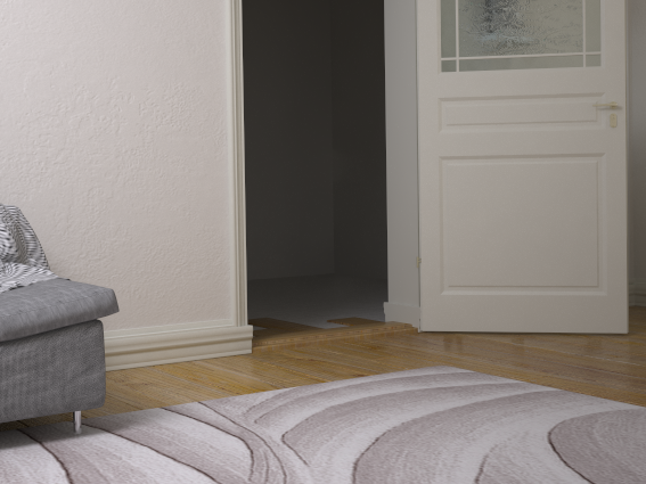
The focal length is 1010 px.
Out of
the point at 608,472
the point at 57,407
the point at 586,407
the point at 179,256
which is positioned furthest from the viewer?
the point at 179,256

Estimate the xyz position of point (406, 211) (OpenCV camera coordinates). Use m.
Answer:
(0.46, -0.17, 5.66)

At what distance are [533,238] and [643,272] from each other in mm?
1512

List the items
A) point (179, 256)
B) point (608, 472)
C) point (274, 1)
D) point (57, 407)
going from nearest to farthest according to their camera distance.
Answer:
point (608, 472)
point (57, 407)
point (179, 256)
point (274, 1)

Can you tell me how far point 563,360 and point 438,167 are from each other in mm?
1324

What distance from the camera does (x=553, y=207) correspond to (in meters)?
5.40

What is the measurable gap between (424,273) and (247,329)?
112 centimetres

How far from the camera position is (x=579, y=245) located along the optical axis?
539 centimetres

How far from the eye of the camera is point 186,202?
4764 mm

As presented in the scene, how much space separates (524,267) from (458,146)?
74 centimetres

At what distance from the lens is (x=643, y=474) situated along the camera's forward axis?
2855mm

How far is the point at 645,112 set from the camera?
6.51m

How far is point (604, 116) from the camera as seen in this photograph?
5.33 meters

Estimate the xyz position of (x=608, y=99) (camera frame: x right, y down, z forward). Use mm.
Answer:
(1499, -749, 5316)

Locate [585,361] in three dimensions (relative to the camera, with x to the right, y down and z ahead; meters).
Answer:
(1.19, 0.54, 4.66)

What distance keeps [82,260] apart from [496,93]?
7.78 ft

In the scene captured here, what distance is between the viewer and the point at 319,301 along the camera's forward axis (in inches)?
285

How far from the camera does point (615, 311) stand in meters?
5.38

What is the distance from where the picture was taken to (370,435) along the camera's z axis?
130 inches

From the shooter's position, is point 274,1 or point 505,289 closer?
point 505,289

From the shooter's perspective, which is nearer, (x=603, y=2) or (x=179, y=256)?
(x=179, y=256)

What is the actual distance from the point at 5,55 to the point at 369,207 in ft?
16.5

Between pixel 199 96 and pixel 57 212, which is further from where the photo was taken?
pixel 199 96
